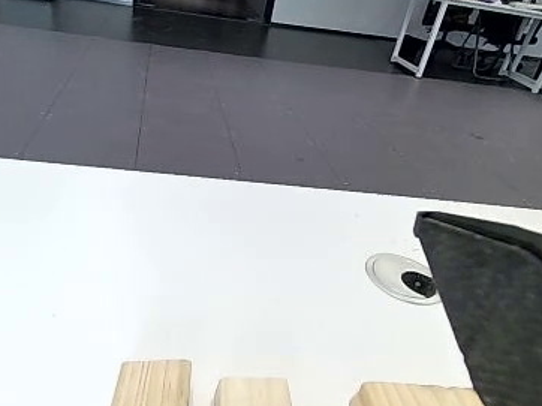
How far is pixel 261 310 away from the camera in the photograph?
0.321 metres

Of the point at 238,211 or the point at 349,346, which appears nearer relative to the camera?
the point at 349,346

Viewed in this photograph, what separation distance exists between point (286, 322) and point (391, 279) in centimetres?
11.7

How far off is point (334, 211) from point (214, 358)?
0.243 m

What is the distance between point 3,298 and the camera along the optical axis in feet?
0.912

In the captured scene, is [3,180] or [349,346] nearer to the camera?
[349,346]

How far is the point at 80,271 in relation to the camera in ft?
1.039

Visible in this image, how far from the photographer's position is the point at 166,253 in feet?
1.167

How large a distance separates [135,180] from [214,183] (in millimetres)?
83

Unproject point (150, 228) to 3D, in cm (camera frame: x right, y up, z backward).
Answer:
(-10.5, -2.2, -38.3)

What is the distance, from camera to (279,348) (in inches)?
11.47

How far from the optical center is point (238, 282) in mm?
343

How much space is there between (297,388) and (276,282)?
0.331 feet

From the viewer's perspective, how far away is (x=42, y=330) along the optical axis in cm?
26.2

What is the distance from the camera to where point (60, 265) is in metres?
0.318

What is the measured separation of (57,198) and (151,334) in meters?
0.189

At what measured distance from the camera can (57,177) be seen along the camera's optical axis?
0.429 m

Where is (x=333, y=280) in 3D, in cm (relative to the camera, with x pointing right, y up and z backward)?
(4.9, -6.3, -37.0)

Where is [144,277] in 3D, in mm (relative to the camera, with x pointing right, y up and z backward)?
(-94, -55, -326)

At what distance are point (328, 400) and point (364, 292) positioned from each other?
118 millimetres
